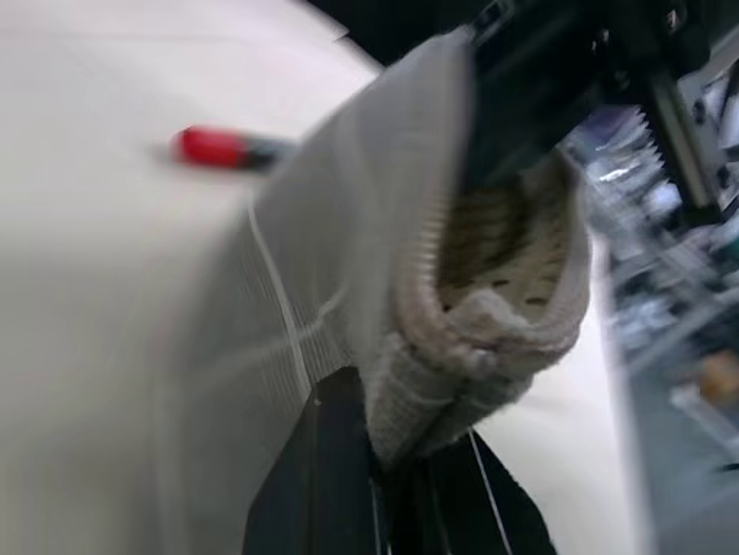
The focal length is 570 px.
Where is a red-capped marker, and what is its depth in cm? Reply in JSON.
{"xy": [225, 147], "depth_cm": 28.5}
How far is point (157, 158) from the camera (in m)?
0.275
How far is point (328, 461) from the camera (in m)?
0.065
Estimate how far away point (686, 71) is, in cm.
13.4
